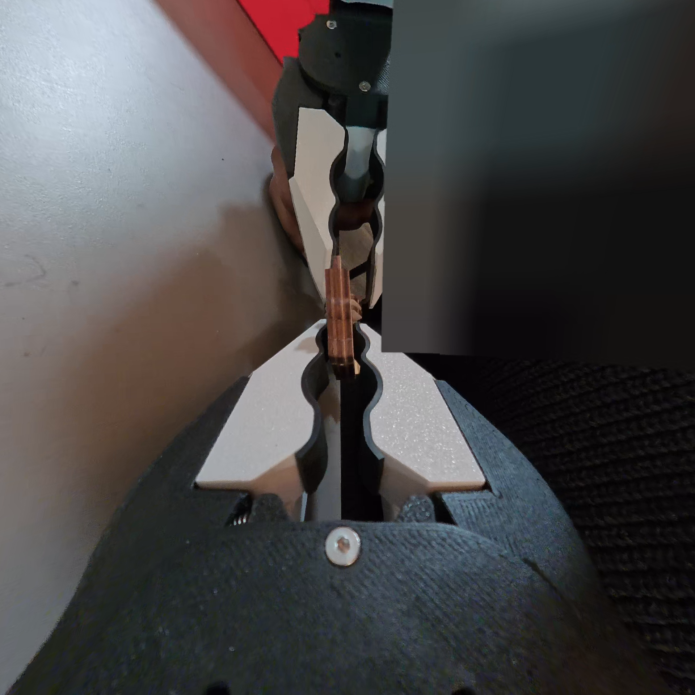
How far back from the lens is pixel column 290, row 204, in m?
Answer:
0.183 meters
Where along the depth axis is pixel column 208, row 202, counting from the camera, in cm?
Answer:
15.2 centimeters
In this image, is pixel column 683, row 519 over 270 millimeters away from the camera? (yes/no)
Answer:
No
